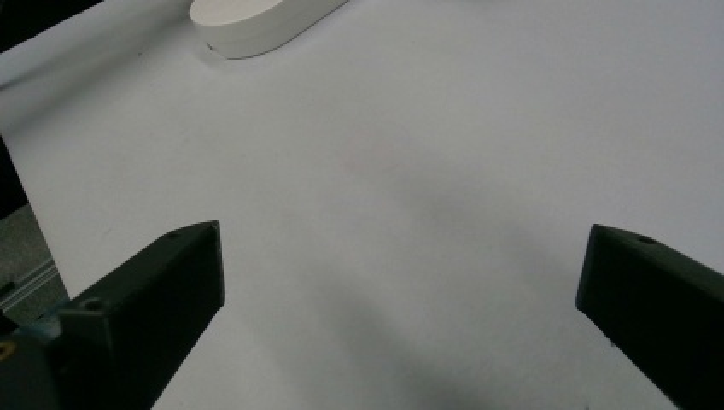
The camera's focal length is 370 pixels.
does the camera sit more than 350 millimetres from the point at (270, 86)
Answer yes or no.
no

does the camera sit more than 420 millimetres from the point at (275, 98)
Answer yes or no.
no

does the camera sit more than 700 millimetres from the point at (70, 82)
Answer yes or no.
no

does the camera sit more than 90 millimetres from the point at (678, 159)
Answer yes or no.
yes

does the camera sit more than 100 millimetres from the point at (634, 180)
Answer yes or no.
yes

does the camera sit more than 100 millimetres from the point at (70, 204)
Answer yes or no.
yes

